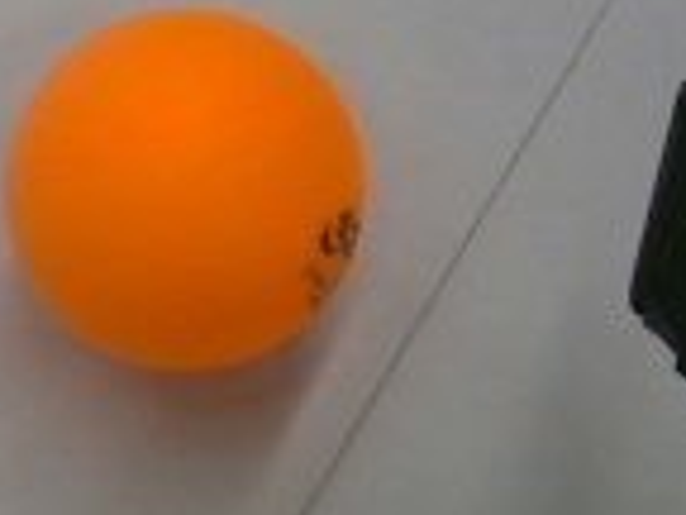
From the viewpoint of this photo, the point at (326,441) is 13.0 cm away.
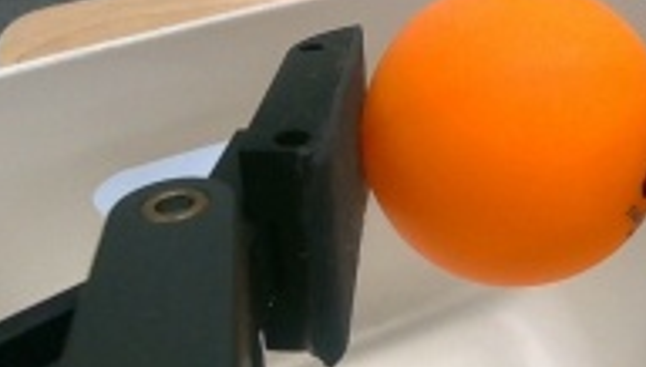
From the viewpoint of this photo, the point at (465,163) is 9.6 cm away.
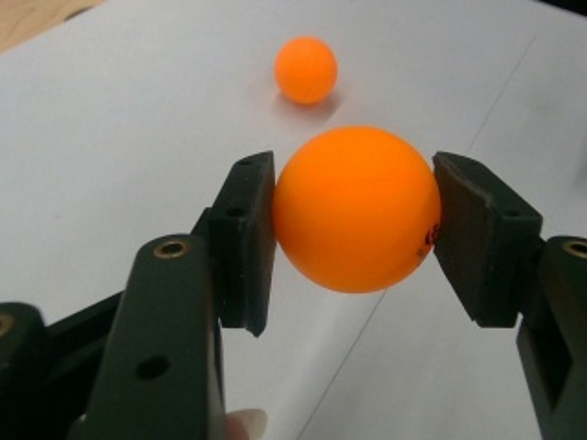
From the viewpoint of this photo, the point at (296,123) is 25.7 cm away.
